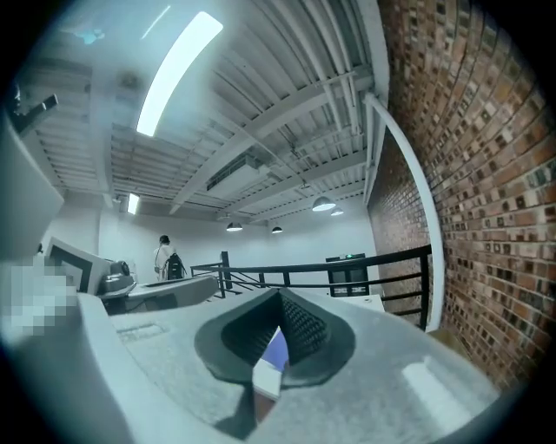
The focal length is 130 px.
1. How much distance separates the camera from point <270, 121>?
About 140 centimeters.
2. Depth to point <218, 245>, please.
About 505 centimeters.
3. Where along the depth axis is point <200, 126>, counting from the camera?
About 148 centimeters.
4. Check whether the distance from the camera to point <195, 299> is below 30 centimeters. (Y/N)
Y.
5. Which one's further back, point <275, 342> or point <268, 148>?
Point <268, 148>.
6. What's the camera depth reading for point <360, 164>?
About 254 centimeters.
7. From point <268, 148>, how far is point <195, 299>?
About 201 centimeters.
